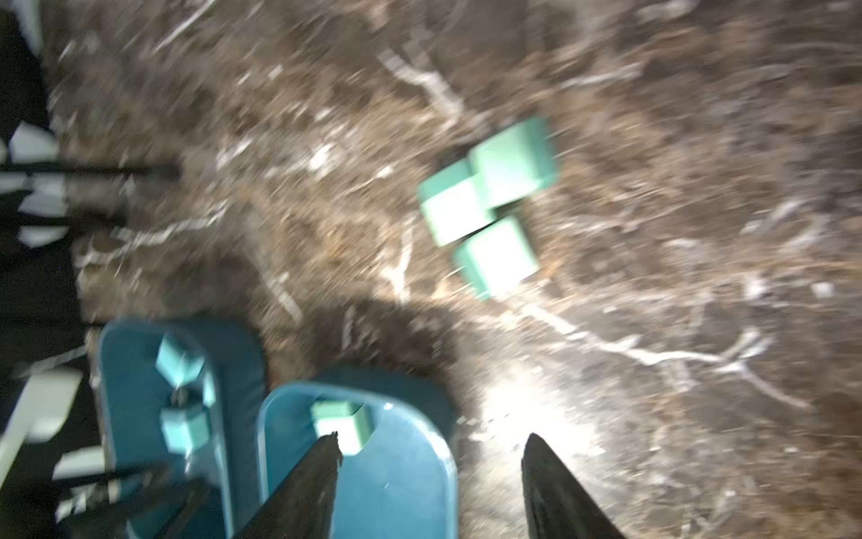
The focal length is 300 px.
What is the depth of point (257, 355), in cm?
30.0
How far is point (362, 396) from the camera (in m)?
0.21
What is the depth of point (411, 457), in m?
0.28
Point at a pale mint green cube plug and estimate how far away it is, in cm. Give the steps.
Position in the image: (456, 214)
Opposite edges: (437, 173), (468, 234)
Span in the image = √((468 − 437)² + (234 − 173)²) = 68 px
Actual span ≈ 4.5 cm
Depth = focal length × actual span / span in the image = 300 × 4.5 / 68 = 19.9 cm
